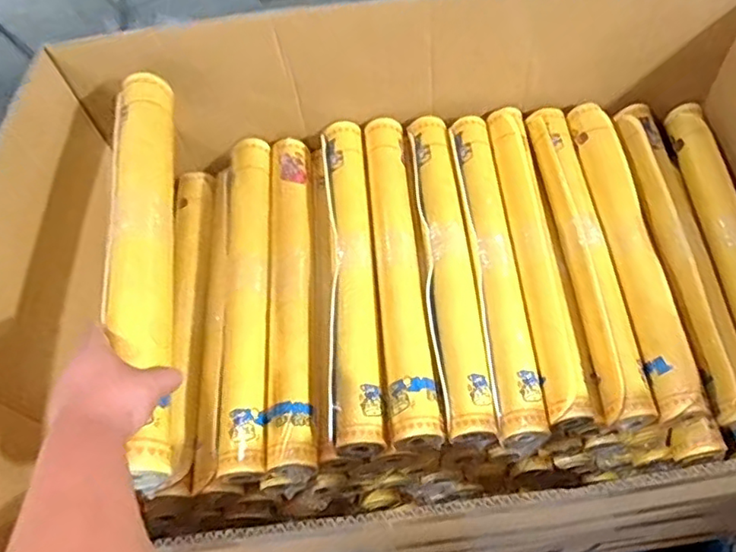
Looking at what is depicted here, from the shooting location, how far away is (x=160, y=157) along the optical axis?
0.710 m

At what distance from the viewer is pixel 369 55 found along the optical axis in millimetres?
866

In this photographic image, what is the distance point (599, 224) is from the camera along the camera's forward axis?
0.804 meters

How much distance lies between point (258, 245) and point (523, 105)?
449 mm

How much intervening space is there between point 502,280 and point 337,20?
402mm

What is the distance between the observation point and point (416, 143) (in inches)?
35.22

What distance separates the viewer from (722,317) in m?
0.736

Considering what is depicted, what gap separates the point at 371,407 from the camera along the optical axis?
0.697m

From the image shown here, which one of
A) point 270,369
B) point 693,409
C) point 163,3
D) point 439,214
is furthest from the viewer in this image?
point 163,3

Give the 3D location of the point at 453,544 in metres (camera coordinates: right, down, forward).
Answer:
(0.123, 0.382, 0.810)

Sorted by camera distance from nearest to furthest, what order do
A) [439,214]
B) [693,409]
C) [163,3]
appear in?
[693,409] < [439,214] < [163,3]

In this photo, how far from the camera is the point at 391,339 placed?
73.8 cm

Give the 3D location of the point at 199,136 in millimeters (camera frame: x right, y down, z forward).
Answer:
(-233, -193, 916)

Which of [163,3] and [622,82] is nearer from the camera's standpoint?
[622,82]

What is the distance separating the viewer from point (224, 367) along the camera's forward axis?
0.777m

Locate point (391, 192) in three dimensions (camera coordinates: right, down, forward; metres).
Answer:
(0.037, -0.114, 0.863)

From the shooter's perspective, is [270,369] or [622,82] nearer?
[270,369]

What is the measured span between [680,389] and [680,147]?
15.88 inches

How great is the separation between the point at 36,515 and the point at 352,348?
40.6 centimetres

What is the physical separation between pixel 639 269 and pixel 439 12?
0.428 m

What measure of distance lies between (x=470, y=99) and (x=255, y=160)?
0.331m

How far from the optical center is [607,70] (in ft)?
2.820
